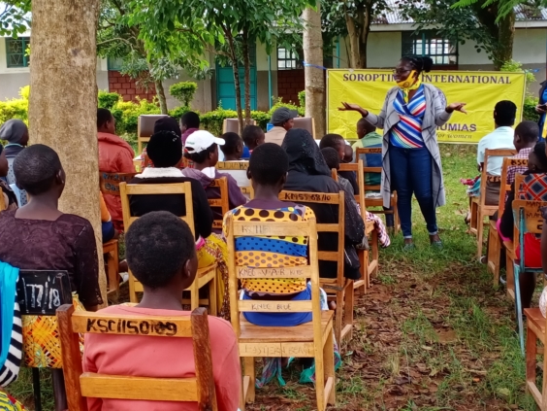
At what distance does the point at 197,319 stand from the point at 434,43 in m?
21.9

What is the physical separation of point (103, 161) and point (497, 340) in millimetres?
3353

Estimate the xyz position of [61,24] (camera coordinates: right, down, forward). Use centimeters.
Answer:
(-110, -94, 455)

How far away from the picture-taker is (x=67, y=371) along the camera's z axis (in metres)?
2.48

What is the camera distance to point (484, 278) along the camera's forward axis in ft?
21.2

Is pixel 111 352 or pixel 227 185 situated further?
pixel 227 185

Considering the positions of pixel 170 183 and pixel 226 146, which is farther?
pixel 226 146

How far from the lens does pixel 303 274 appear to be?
3.79 m

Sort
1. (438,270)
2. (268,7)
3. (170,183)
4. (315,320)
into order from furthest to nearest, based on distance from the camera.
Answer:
(268,7)
(438,270)
(170,183)
(315,320)

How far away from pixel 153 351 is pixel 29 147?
1.71 meters

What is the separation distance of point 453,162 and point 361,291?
7.34m

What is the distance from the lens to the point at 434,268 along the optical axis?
679cm

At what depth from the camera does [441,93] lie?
7.56 metres

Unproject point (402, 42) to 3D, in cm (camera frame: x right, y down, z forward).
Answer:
(350, -439, 2334)

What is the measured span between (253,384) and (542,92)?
19.1 ft

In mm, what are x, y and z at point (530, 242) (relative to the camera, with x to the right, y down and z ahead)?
(1482, 212, 4958)

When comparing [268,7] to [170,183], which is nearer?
[170,183]

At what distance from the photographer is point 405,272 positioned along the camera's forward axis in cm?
671

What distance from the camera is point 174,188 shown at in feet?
15.9

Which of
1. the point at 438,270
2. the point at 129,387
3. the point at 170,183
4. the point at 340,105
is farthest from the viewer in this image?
the point at 340,105

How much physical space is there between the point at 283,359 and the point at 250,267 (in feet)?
3.18

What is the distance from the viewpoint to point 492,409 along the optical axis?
4.18 meters

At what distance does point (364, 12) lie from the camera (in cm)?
1872
